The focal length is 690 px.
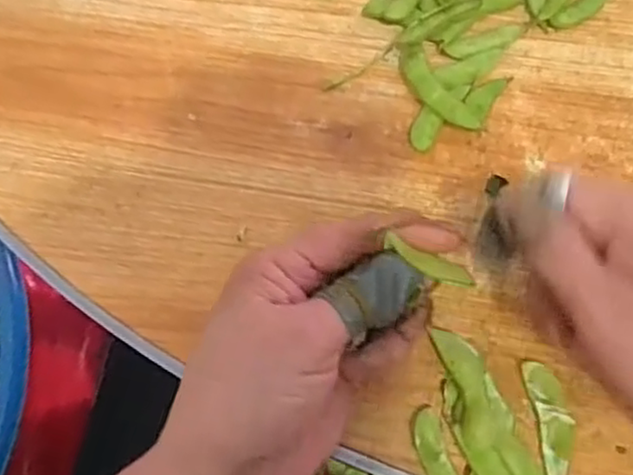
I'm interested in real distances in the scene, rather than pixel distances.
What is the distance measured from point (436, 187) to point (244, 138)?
100 millimetres

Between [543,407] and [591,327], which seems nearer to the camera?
[591,327]

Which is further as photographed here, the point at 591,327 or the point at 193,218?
the point at 193,218

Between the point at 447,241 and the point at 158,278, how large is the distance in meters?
0.141

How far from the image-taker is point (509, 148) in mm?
349

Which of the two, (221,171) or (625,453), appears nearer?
(625,453)

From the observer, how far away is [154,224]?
1.116 ft

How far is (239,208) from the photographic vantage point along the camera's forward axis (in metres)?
0.341

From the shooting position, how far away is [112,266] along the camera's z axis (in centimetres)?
33.2

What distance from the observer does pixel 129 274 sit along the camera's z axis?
33.2 centimetres

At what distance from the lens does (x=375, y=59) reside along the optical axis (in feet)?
1.208

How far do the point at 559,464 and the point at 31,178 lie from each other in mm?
281

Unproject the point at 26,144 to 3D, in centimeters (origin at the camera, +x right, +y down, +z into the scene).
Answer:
(-14.9, -4.8, 35.5)

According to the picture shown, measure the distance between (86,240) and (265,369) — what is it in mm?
136

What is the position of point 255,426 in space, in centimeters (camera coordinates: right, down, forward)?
(-2.1, 6.5, 24.4)

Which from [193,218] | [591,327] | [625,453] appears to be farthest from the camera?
[193,218]

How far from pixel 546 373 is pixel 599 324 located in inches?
3.19

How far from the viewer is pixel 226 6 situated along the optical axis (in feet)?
1.243

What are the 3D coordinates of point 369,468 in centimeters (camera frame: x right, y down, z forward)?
(2.3, 9.9, 30.5)

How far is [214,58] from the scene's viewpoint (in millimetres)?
368

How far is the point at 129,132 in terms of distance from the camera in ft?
1.166

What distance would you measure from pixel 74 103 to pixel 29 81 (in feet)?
0.094

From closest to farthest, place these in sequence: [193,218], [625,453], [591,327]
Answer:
[591,327], [625,453], [193,218]
